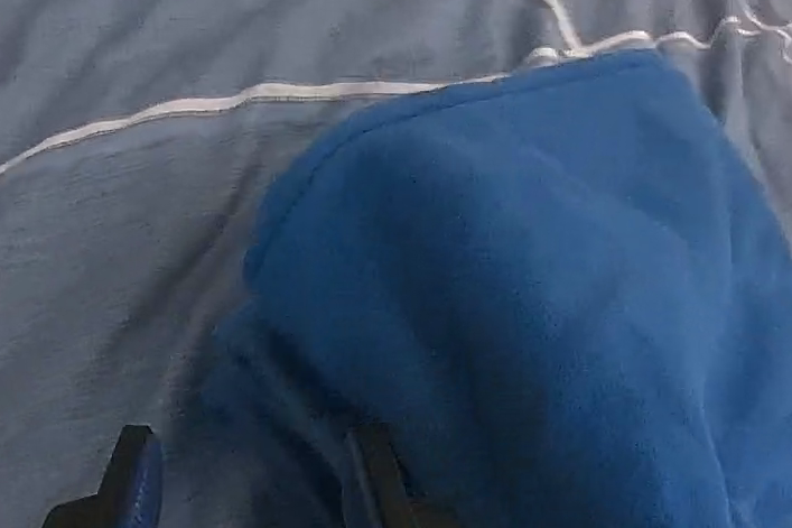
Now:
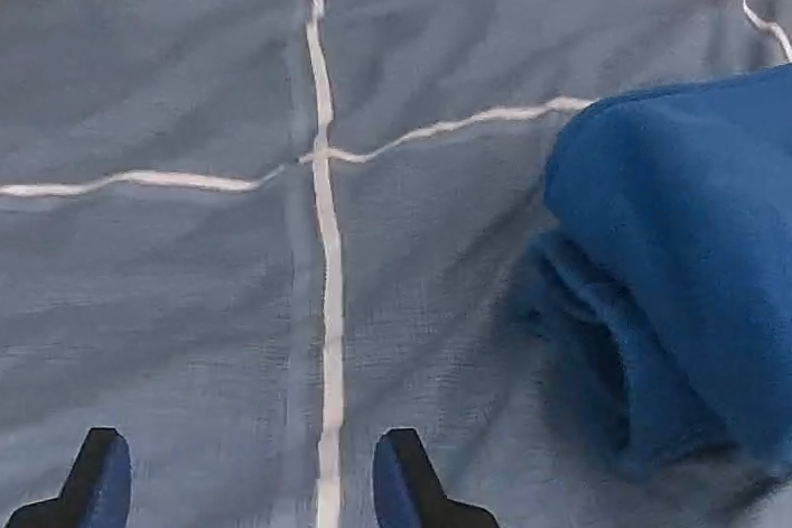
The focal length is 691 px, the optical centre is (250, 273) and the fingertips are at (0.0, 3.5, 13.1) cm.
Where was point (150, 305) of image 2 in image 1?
out of view
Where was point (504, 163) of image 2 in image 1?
[182, 179]
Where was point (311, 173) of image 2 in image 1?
out of view
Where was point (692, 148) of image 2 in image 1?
[489, 197]
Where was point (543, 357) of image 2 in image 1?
[246, 479]
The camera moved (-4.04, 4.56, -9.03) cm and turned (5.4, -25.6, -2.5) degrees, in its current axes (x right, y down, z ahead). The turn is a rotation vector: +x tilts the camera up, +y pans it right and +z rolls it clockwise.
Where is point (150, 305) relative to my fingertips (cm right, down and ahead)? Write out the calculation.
In image 1: out of view, so can't triangulate
Depth ≈ 30.7 cm
Right of the camera = (x - centre x) · depth / focal length = (150 - 250) · 30.7 / 691 = -4.4 cm
Down from the camera = (y - centre y) · depth / focal length = (305 - 273) · 30.7 / 691 = 1.4 cm
Offset = (right, down, depth) - fingertips = (-4.4, 1.4, 30.7) - (0.0, 3.5, 13.1) = (-4.4, -2.1, 17.6) cm
Between the fingers? no
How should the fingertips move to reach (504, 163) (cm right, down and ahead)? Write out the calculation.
In image 1: (182, 179)
Lens distortion: too large to triangulate
Depth ≈ 32.3 cm
Right of the camera ≈ 12.6 cm
Down from the camera ≈ -5.5 cm
Offset = (right, down, depth) - fingertips = (12.6, -5.5, 32.3) - (0.0, 3.5, 13.1) = (12.6, -9.0, 19.2) cm
Between the fingers? no
